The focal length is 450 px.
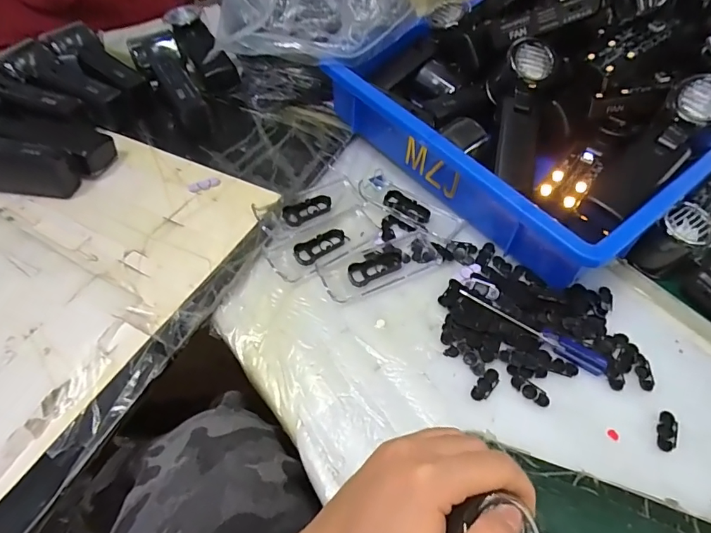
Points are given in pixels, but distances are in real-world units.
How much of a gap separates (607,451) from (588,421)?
0.071 ft

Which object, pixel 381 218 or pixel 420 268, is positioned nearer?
pixel 420 268

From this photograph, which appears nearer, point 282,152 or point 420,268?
point 420,268

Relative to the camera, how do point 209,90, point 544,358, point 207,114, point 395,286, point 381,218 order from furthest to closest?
point 209,90 → point 207,114 → point 381,218 → point 395,286 → point 544,358

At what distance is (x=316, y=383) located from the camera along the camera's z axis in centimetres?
33.6

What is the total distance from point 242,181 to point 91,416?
0.25 m

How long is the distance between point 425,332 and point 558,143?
0.850 ft

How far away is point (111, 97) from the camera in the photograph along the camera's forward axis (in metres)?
0.49

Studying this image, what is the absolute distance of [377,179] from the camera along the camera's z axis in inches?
18.63

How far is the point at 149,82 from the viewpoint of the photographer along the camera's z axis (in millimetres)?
546

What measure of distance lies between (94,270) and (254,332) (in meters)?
0.15

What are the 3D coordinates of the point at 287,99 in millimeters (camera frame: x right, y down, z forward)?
(-83, -205, 555)

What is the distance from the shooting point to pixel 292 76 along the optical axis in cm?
55.4

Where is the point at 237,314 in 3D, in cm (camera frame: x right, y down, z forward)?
(-9.6, 4.0, 37.1)

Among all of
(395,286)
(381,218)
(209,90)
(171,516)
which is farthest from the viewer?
(209,90)

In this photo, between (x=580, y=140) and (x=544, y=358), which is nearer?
(x=544, y=358)

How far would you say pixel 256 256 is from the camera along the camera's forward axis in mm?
405

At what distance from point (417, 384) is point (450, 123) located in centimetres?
27.2

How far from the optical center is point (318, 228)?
0.43 metres

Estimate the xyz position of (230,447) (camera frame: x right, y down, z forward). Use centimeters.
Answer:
(-8.7, 12.7, 31.9)

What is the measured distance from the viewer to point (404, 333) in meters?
0.36

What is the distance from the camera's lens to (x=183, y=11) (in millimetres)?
647

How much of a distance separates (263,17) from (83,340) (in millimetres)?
378
